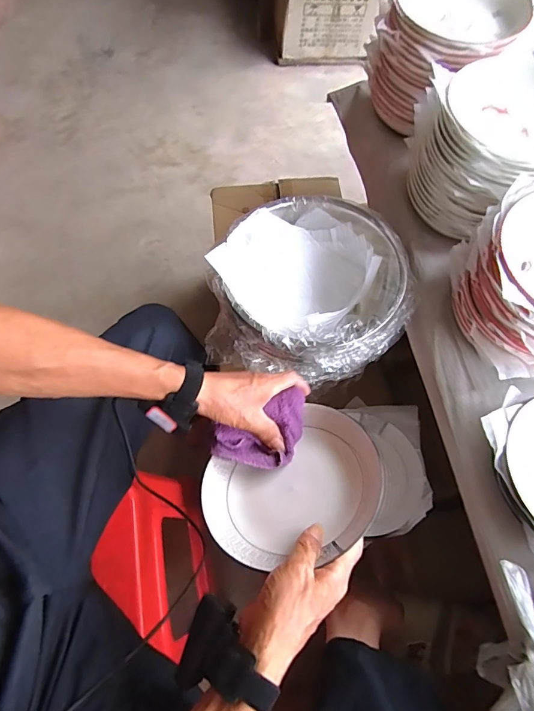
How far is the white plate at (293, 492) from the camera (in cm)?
44.8
